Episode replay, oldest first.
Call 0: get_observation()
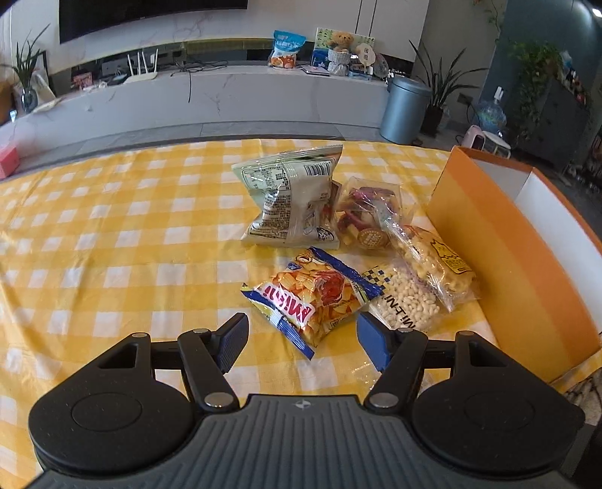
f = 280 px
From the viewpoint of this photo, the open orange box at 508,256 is 22.9 cm away.
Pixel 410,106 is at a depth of 132.3 cm.
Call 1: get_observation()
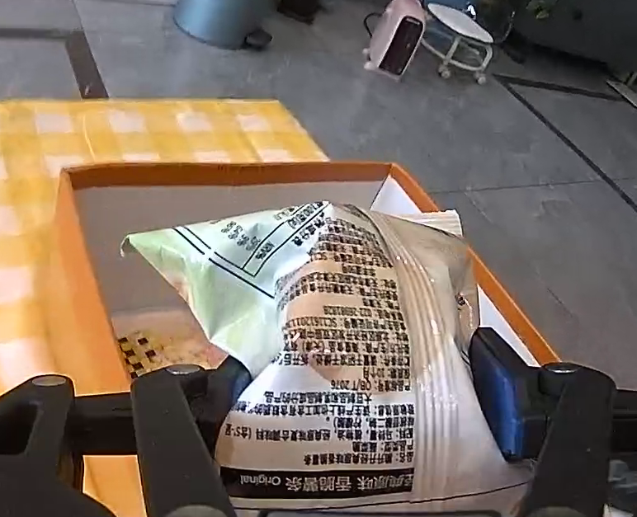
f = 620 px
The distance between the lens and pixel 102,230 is 27.7 cm.
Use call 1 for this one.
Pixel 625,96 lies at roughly 284.2 cm from the camera.
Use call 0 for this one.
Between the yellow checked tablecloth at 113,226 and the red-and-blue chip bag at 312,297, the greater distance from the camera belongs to the yellow checked tablecloth.
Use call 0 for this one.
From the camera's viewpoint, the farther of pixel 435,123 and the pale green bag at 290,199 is pixel 435,123.
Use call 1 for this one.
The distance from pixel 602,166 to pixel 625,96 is 122.5 cm.
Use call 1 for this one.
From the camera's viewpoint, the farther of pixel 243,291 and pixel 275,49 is pixel 275,49.
